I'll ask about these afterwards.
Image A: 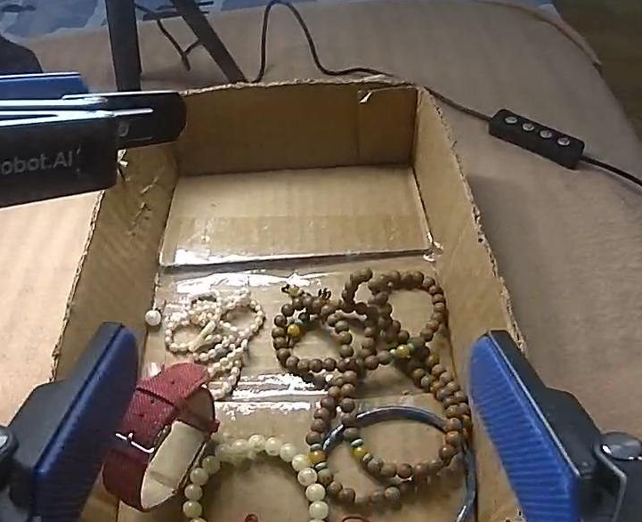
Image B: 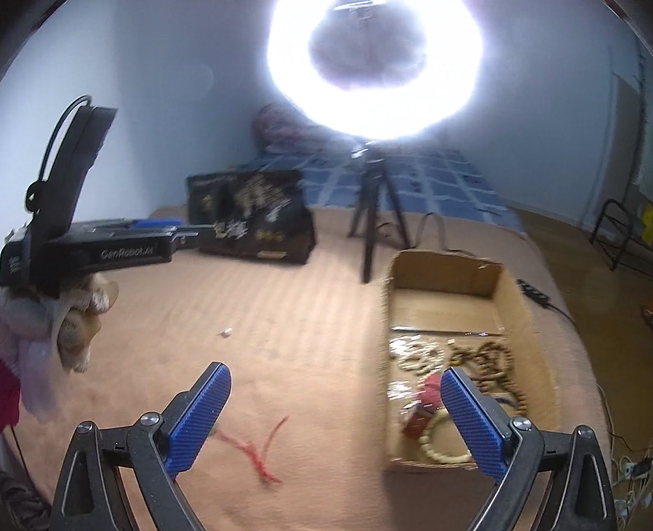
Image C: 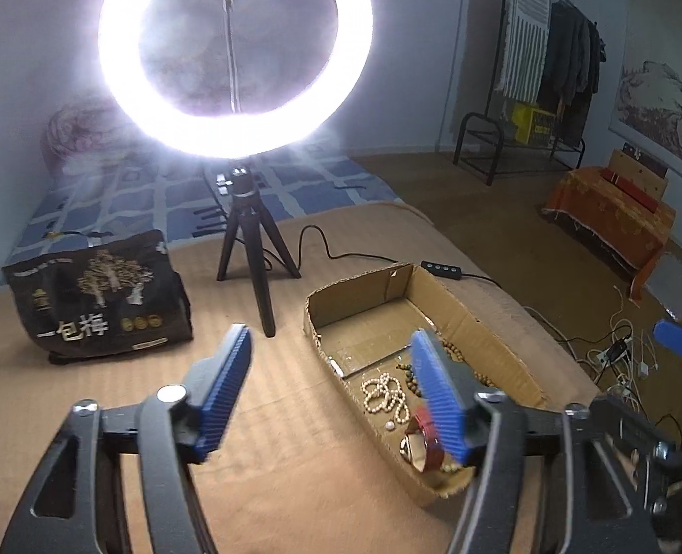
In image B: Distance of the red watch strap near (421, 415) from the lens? 17.0 centimeters
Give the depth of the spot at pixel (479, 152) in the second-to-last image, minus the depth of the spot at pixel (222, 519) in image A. 109.9 centimeters
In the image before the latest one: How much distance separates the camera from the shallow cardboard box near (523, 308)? 24.8 centimeters
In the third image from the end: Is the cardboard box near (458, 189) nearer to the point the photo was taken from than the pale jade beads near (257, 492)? no
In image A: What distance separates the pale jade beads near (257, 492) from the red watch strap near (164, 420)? 6.3 centimeters
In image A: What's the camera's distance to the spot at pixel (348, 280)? 29.1 centimeters
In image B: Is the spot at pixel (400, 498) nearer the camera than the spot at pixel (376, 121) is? yes
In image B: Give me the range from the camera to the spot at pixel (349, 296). 36.5 centimeters
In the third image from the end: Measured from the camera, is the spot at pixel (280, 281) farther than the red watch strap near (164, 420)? yes
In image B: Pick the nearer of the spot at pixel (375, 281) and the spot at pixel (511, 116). the spot at pixel (375, 281)
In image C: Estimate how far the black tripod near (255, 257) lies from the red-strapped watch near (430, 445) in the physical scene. 27.2 centimeters
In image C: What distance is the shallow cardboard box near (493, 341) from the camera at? 32.9 centimeters
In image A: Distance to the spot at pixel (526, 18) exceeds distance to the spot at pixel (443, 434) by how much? 26.0 centimeters
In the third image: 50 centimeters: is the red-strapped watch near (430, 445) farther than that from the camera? no
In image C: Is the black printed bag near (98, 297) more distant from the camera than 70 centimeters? no
